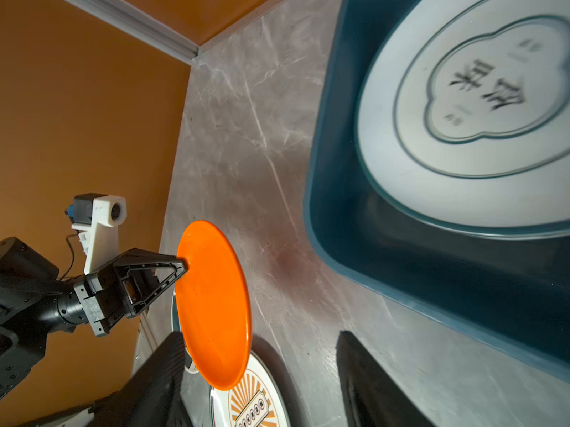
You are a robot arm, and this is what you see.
Query: From the jaws, how far left or right is the blue-grey plastic bin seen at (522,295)?
Result: right: 16.5 centimeters
Query: In the gripper's frame, what is the left/right and up/down move toward the top plate seen at (485,105)?
Result: right: 15.0 centimeters, then up: 7.2 centimeters
Query: How far ahead of your fingertips is the blue-grey plastic bin, counting only the way the gripper faces?
Result: around 4.7 centimeters
